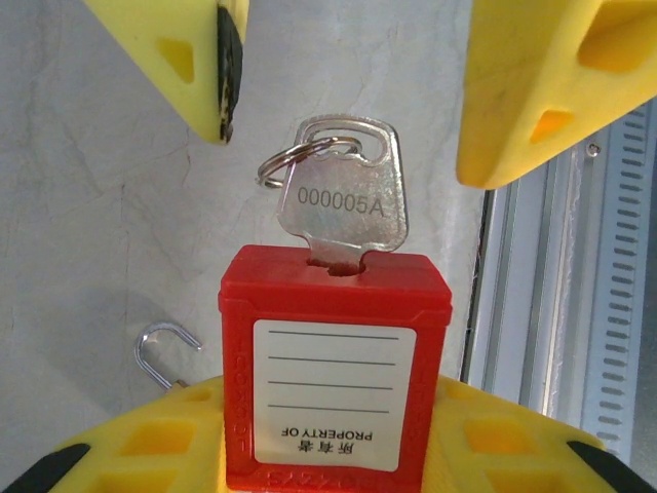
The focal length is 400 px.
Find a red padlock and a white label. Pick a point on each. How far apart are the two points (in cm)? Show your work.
Red padlock: pixel (332, 358), depth ≈ 6.7 cm
White label: pixel (332, 380), depth ≈ 6.9 cm
Offset in the image plane ≈ 0.4 cm
Depth offset = 6.9 − 6.7 = 0.2 cm
Total distance = √(offset in the image plane² + depth offset²) = √(0.4² + 0.2²) = 0.4 cm
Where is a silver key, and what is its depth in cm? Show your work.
Location: (343, 199)
Edges: (281, 194), (403, 194)
Apparent size = 403 − 281 = 122 px
Real size ≈ 2.3 cm
Distance from the camera = focal length × real size / apparent size = 400 × 2.3 / 122 = 7.5 cm
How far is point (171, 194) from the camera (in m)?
0.308
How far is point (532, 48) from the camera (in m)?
0.062
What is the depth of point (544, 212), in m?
0.323
